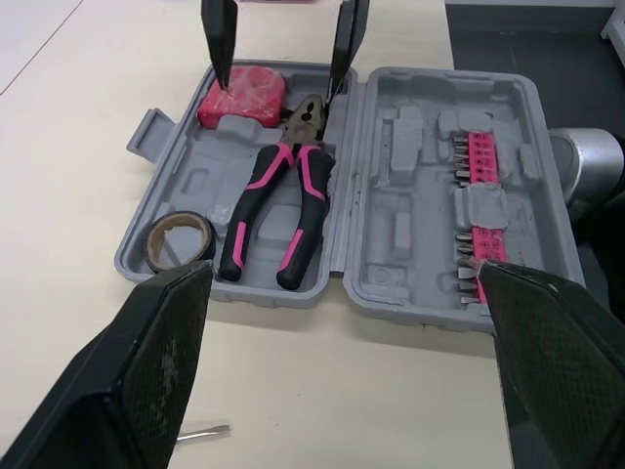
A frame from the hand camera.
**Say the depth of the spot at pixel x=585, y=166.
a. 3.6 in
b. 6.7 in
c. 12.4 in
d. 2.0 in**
c

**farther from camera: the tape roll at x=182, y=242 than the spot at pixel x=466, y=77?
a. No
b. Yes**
a

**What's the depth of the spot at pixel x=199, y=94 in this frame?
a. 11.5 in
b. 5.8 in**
a

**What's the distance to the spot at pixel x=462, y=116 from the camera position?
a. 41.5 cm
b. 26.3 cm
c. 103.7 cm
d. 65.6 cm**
b

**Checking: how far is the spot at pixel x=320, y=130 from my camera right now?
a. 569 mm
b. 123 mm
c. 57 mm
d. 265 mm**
d

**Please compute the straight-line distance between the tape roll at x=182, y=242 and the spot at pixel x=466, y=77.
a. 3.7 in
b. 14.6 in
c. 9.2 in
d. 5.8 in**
c

